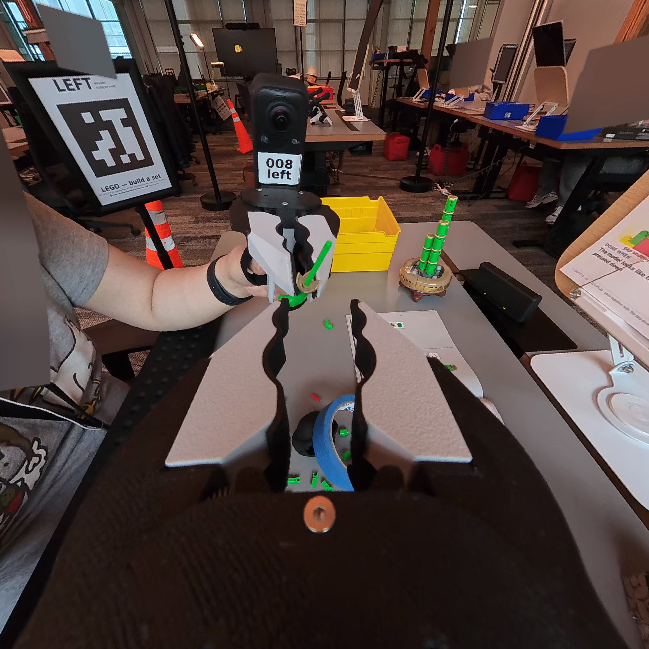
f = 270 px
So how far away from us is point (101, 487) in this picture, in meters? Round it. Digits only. 0.06
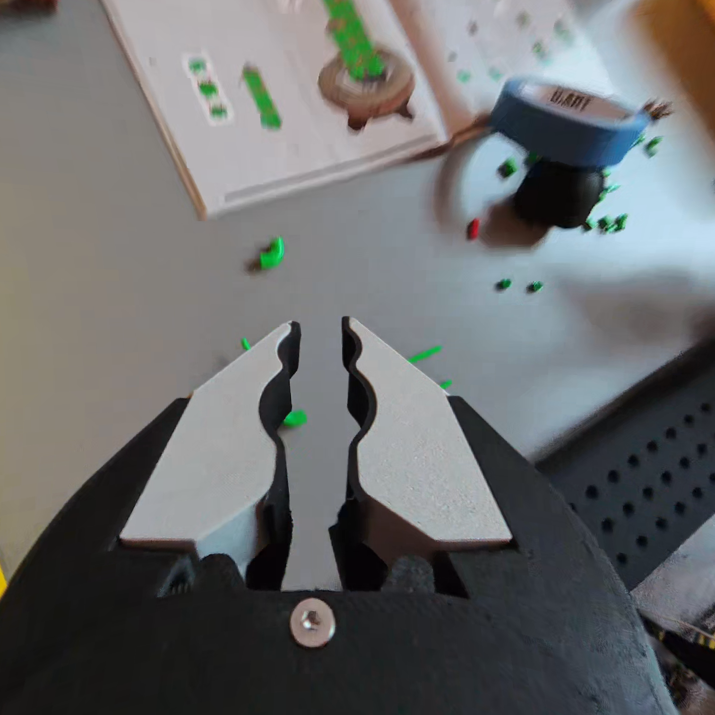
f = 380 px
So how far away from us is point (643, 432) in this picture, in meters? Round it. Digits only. 0.29
